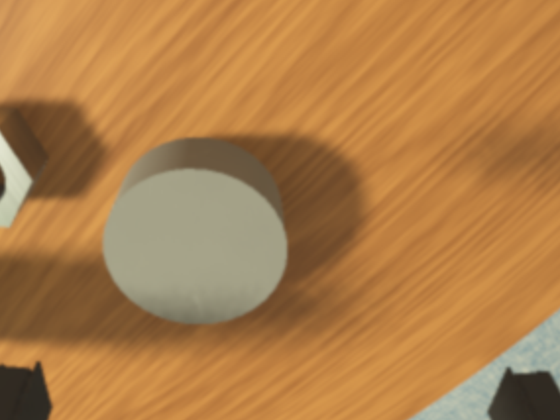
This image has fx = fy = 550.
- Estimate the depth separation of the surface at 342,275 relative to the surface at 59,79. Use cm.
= 3.9
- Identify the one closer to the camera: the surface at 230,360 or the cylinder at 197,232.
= cylinder at 197,232
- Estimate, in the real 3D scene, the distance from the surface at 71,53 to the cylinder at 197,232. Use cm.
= 6.2
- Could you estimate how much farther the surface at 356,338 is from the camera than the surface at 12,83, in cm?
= 5.5
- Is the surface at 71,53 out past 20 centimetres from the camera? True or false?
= False.
